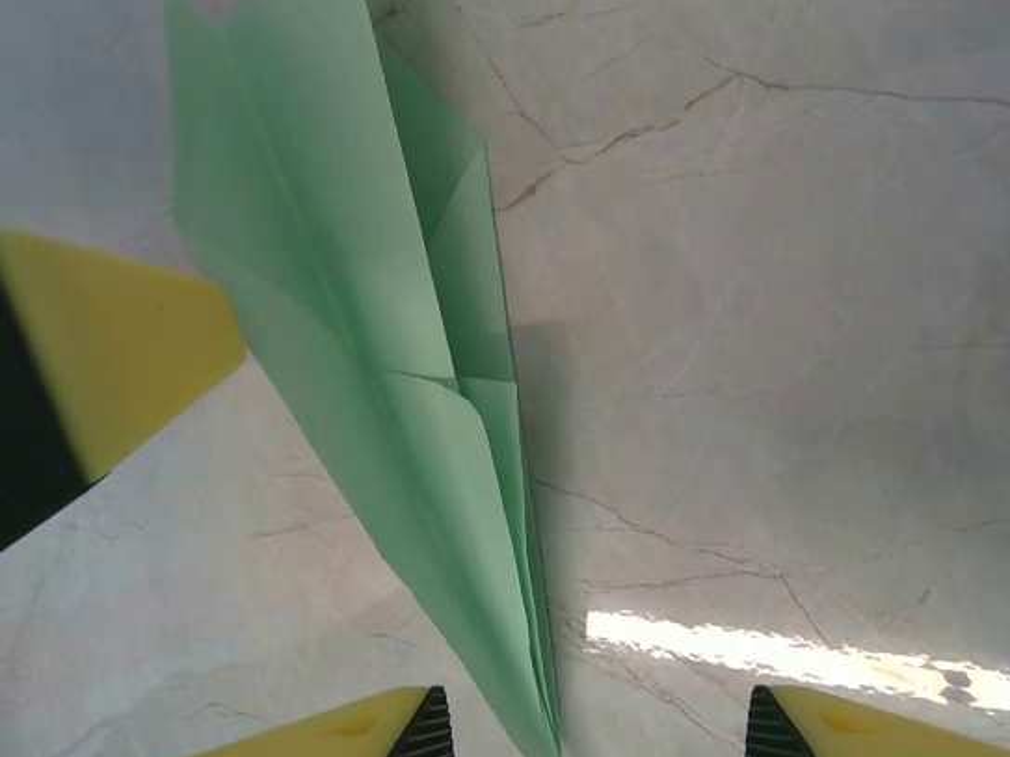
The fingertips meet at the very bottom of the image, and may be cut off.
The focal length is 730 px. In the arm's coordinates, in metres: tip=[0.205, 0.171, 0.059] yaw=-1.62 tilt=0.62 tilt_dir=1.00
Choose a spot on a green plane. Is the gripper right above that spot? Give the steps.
Green plane: at (374, 371)
Going straight down, the gripper lands at: (744, 594)
Gap right in the image ≈ -0.083 m
Gap up in the image ≈ 0.041 m
Image right, in the arm's axes = (cos(yaw), sin(yaw)) = (cos(-1.62), sin(-1.62)) = (-0.049, -0.999)
Image up, in the arm's axes = (-sin(yaw), cos(yaw)) = (0.999, -0.049)
Move = gap right × image right + gap up × image up = -0.083 × (-0.049, -0.999) + 0.041 × (0.999, -0.049) = (0.045, 0.081) m
Goal = tip + move = (0.205, 0.171) + (0.045, 0.081) = (0.250, 0.252) m
Distance to move = √(0.045² + 0.081²) = 0.093 m
Lined up (within 0.02 m)? 0.093 ≥ 0.02, so no
